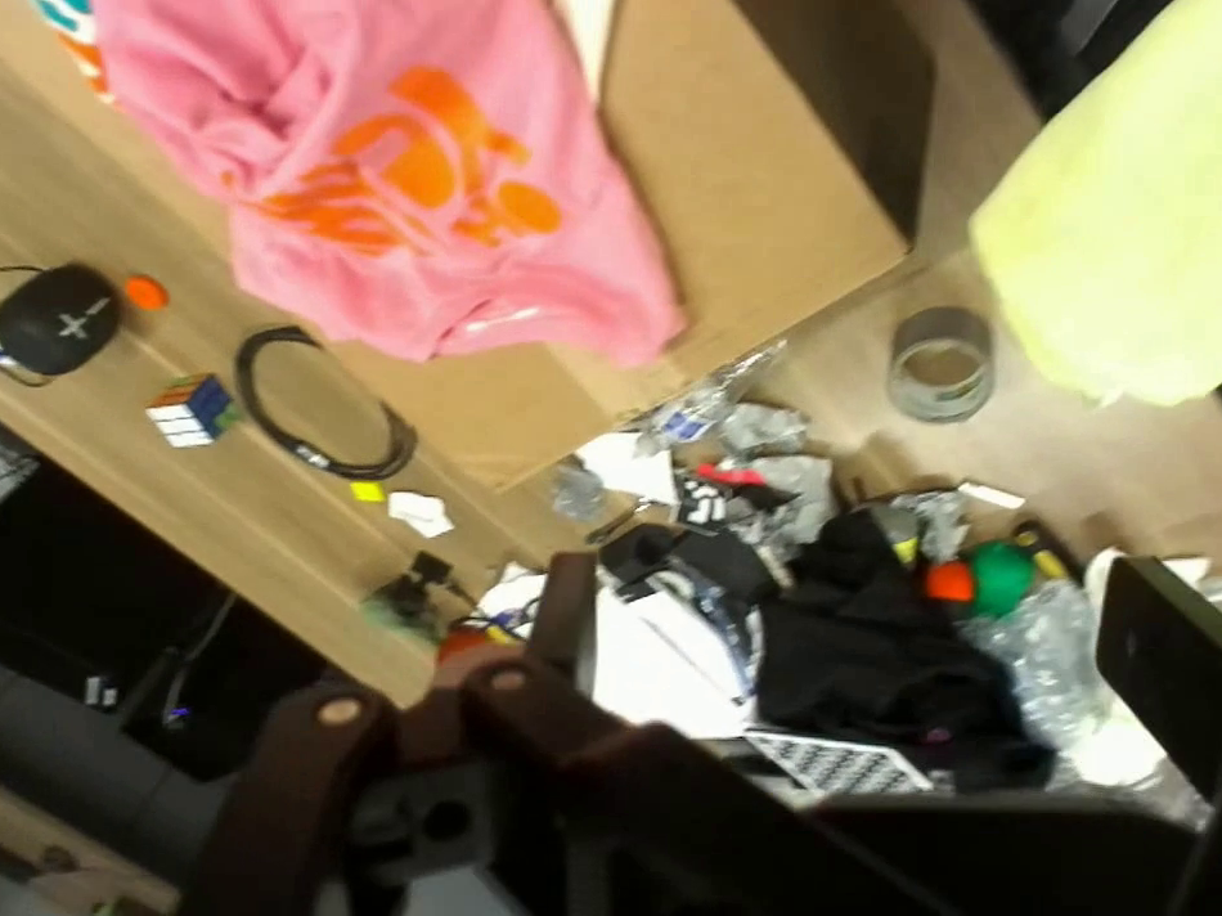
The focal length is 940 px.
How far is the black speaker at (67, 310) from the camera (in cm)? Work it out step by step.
Actual span: about 12.0 cm
Endpoints: (13, 358), (104, 278)
Span in the image = sqrt((104 - 13)^2 + (358 - 278)^2) = 121 px
Distance = focal length * actual span / span in the image = 940 * 12.0 / 121 = 93.2 cm
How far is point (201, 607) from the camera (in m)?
2.570
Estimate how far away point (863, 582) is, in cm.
92.4
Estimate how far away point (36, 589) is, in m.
2.280
